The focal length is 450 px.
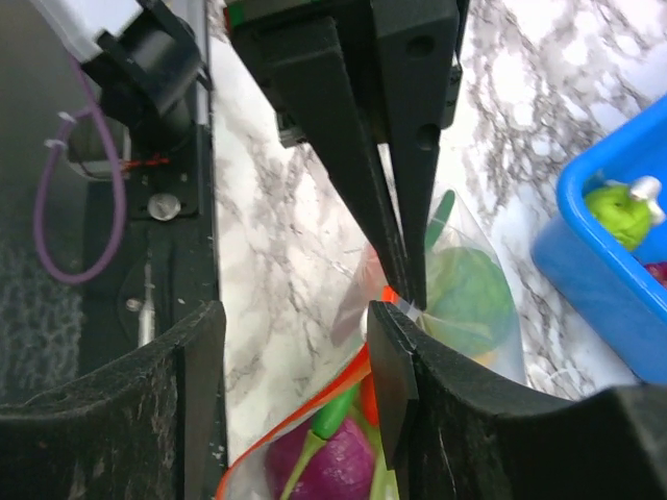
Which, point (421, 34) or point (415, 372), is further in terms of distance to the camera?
point (421, 34)

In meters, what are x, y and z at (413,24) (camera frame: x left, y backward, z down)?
(-0.020, -0.114, -0.057)

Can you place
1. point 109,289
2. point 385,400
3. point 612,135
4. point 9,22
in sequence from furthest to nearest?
1. point 9,22
2. point 109,289
3. point 612,135
4. point 385,400

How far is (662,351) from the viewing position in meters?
0.362

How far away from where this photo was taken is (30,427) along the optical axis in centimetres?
4.3

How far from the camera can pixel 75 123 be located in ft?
1.551

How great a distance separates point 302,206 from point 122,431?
40.4cm

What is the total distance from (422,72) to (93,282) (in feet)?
1.278

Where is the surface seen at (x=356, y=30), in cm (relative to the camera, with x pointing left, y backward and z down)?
(-0.6, -12.6, -6.1)

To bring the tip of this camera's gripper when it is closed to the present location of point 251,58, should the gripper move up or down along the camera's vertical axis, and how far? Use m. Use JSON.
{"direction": "up", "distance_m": 0.075}

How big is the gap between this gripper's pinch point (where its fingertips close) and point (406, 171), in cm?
5.9

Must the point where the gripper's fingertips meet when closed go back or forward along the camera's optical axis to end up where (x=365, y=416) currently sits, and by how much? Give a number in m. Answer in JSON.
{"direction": "forward", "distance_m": 0.116}

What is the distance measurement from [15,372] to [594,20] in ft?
2.491

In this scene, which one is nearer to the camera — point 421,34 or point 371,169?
point 421,34

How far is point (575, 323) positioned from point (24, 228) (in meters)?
0.543

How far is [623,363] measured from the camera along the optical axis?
16.77 inches

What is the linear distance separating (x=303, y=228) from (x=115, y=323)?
197 millimetres

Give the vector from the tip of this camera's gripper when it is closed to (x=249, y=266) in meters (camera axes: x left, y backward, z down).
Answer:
(0.069, -0.285, -0.004)

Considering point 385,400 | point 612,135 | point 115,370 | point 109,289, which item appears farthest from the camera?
point 109,289

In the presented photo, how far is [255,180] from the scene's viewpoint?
1.536 feet

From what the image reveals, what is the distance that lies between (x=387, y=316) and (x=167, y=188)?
382 mm

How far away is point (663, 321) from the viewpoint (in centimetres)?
31.5

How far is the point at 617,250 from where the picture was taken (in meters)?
0.324

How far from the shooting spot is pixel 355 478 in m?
0.246

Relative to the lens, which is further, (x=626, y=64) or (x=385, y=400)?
(x=626, y=64)

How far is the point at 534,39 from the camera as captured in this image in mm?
566

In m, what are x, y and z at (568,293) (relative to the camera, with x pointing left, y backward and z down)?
(-0.221, -0.431, 0.041)
